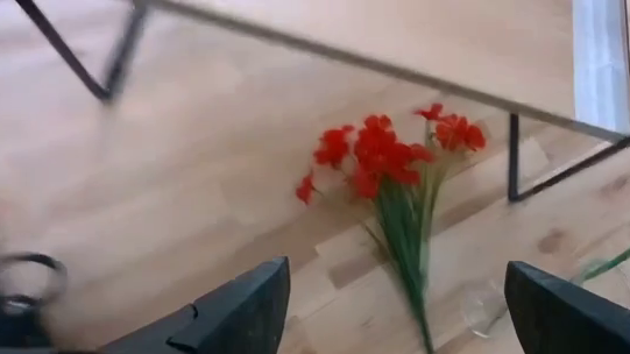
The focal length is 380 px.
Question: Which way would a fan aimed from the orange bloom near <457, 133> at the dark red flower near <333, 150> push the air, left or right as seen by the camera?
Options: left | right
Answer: left

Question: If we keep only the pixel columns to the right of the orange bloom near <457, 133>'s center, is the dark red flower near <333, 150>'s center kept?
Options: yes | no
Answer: no

